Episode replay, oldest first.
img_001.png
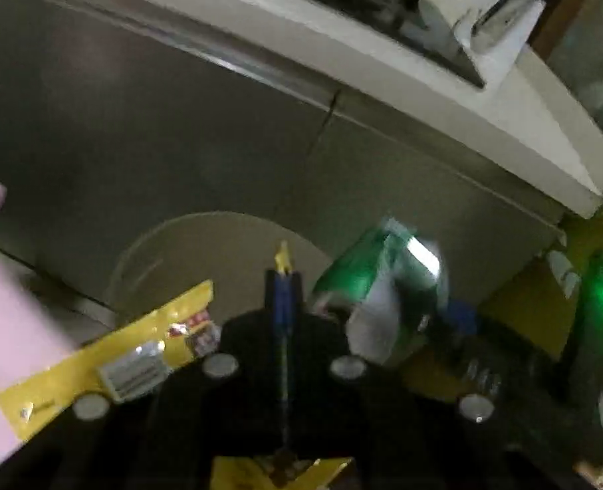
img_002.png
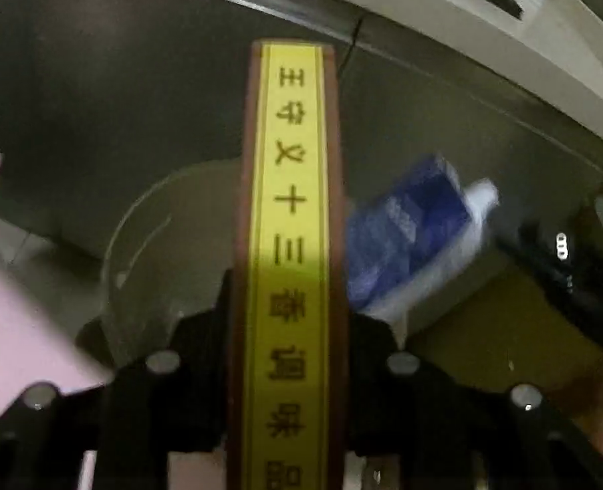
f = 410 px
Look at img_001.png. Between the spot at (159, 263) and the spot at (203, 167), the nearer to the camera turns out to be the spot at (159, 263).
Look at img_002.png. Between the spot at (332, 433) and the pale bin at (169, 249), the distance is 11 inches.
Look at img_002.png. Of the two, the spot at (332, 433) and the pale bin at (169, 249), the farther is the pale bin at (169, 249).
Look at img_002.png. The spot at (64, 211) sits 25 inches from the camera.
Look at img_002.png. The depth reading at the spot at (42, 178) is 23 inches.
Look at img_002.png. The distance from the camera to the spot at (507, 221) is 7 inches.
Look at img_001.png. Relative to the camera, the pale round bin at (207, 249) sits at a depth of 15 inches.
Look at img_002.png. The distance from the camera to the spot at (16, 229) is 31 inches.
